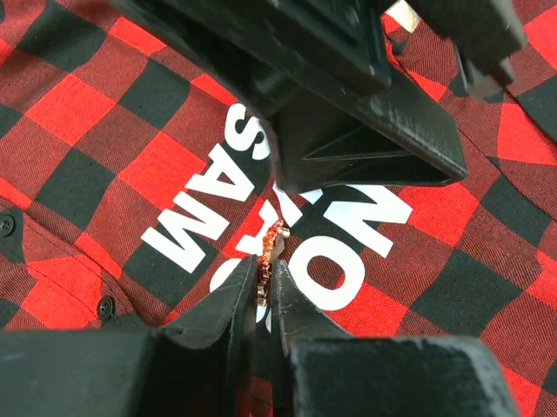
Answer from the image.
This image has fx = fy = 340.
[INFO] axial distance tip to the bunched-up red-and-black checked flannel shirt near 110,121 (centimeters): 10.5
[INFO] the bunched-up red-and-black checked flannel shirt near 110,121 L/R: left
